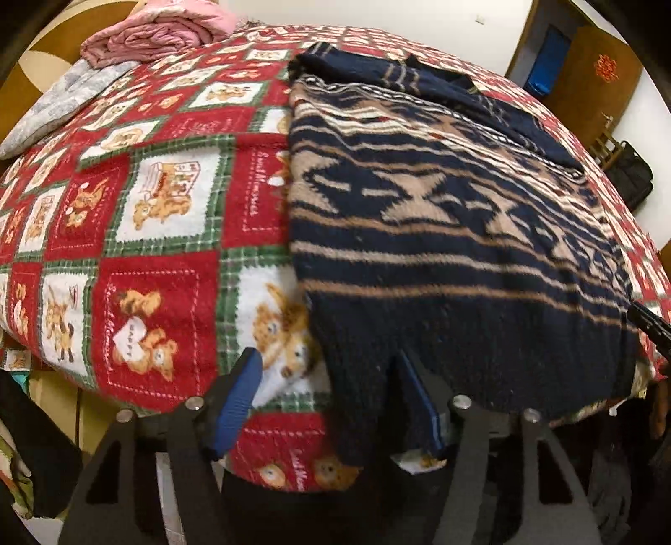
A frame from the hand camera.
1. Measure how much further back the spot at pixel column 352, row 124 is relative to the spot at pixel column 269, row 484.
[A] 2.6cm [B] 5.4cm
B
2. Measure how much further back the spot at pixel column 420, row 88 is relative to the spot at pixel column 250, row 470.
[A] 17.6cm [B] 12.3cm [C] 8.6cm [D] 6.0cm
B
3. How far does the spot at pixel column 257, row 355 lie from the point of view of this shot?
[A] 35.8cm [B] 19.9cm [C] 11.0cm [D] 64.4cm
C
4. Taking 5.4cm as the threshold, is the spot at pixel column 422, row 299 beyond it from the camera?
[A] No [B] Yes
B
5. What depth does the camera see the spot at pixel column 181, row 376 at?
[A] 11.3cm [B] 18.6cm [C] 30.6cm
A
